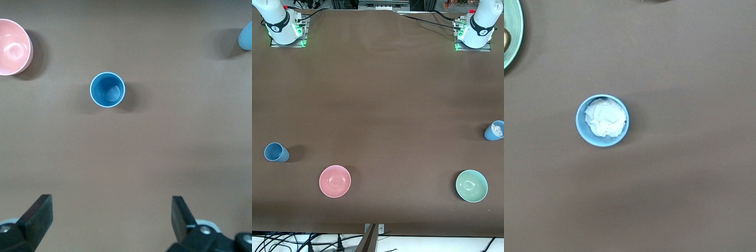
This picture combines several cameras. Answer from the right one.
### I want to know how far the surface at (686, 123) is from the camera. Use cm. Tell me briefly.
The distance between the lens and the surface at (686, 123) is 57.3 cm.

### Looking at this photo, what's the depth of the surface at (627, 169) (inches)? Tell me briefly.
Seen from the camera, the surface at (627, 169) lies at a depth of 23.2 in.

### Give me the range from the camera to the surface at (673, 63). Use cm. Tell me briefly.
The camera is separated from the surface at (673, 63) by 55.8 cm.

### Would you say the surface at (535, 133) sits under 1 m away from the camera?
yes

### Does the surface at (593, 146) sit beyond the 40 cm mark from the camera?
yes

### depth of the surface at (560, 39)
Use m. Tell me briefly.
In camera coordinates, the surface at (560, 39) has a depth of 0.559 m.

